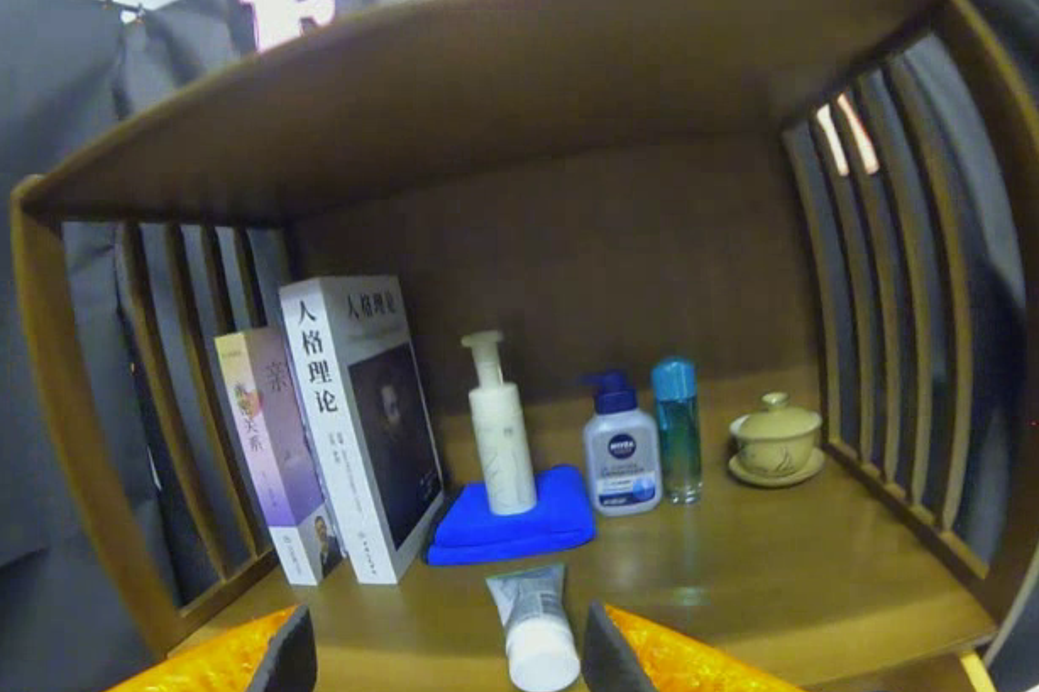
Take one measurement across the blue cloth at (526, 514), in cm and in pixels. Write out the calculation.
True size ≈ 12.8 cm
Endpoints: (435, 533), (588, 502)
Size in the image = sqrt((588 - 435)^2 + (533 - 502)^2) = 156 px
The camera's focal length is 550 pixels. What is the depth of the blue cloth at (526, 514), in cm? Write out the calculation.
Depth = focal length * true size / size in the image = 550 * 12.8 / 156 = 45.1 cm
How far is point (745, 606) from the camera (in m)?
0.279
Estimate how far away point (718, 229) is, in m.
0.461
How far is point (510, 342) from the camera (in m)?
0.543
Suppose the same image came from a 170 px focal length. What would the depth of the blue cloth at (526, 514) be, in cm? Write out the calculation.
Depth = focal length * true size / size in the image = 170 * 12.8 / 156 = 13.9 cm
